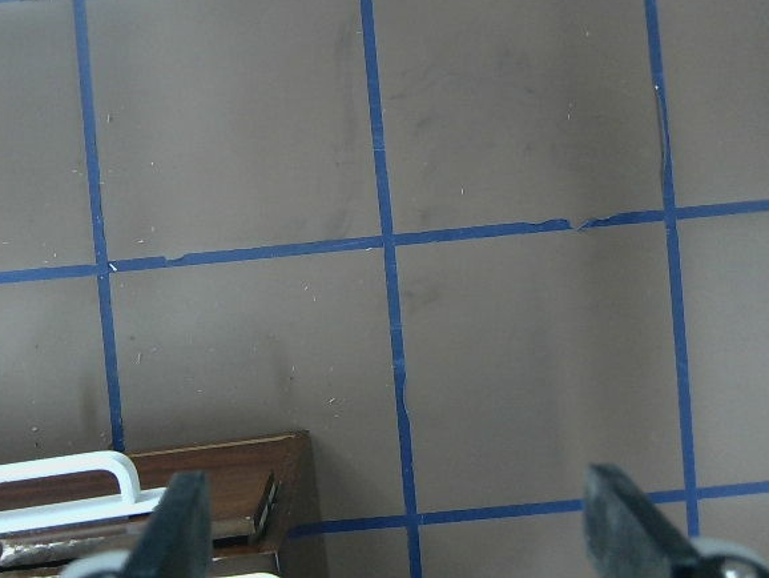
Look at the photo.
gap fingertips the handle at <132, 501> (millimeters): 295
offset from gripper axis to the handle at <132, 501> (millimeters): 151 to the left; 121 down
